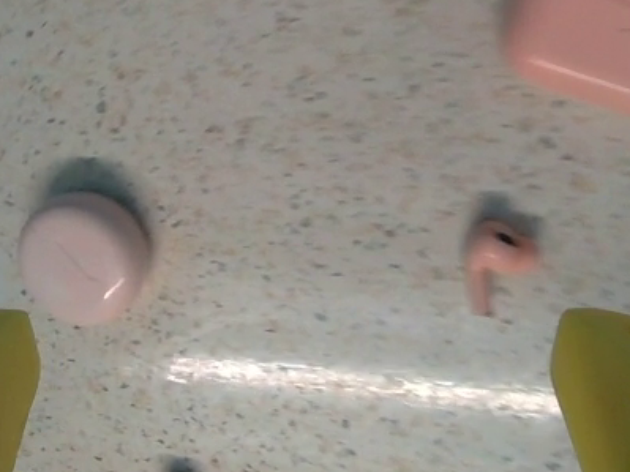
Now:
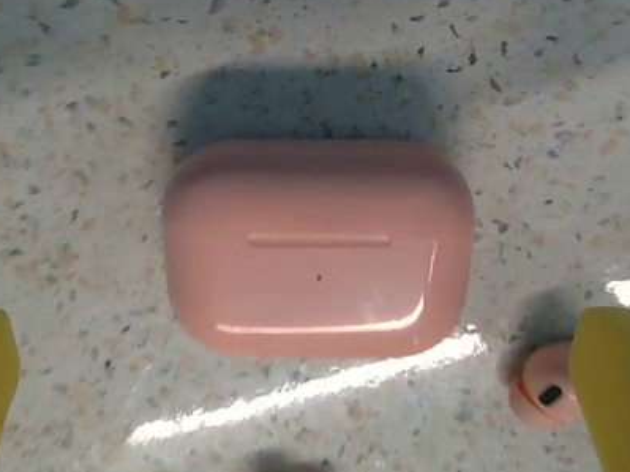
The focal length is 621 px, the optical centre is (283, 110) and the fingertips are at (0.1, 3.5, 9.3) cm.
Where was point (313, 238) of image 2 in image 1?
out of view
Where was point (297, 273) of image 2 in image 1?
[612, 25]
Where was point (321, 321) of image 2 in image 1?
[607, 75]
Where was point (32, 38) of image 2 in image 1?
out of view
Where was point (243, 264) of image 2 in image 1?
[577, 6]
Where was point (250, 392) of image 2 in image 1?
[508, 141]
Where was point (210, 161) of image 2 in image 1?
out of view
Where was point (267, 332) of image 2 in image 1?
[564, 72]
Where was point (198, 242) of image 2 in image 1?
out of view
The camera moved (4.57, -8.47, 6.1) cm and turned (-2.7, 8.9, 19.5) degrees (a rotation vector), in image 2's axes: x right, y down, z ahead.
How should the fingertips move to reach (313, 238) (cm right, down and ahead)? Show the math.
In image 1: out of view, so can't triangulate
Estimated depth ≈ 11.2 cm
Right of the camera = (x - centre x) * depth / focal length = (313 - 283) * 11.2 / 621 = 0.5 cm
Down from the camera = (y - centre y) * depth / focal length = (238 - 110) * 11.2 / 621 = 2.3 cm
From the fingertips = (right, down, depth) - fingertips = (0.5, 2.3, 11.2) - (0.1, 3.5, 9.3) = (0.4, -1.2, 1.9) cm
Between the fingers? no
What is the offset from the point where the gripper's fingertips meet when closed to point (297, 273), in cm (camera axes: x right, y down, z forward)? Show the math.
In image 1: (612, 25)
Lens distortion: small
Corrected for the turn = (612, 25) rotated by (2.7, -8.9, -19.5) degrees = (453, -83)
Shift in y = -83 - 273 = -356 px
Pixels from centre = -83 - 110 = -193 px
Depth = (focal length * move down - pixels from centre * move ahead) / shift = (621 * (-8.47) - (-193) * 6.1) / (-356) = (-5259.87 - (-1177.3)) / (-356) = -4082.57 / (-356) = 11.5 cm
Right of the camera = (x - centre x) * depth / focal length = (297 - 283) * 11.5 / 621 = 0.3 cm
Down from the camera = (y - centre y) * depth / focal length = (273 - 110) * 11.5 / 621 = 3.0 cm
From the fingertips = (right, down, depth) - fingertips = (0.3, 3.0, 11.5) - (0.1, 3.5, 9.3) = (0.2, -0.5, 2.2) cm
Between the fingers? no
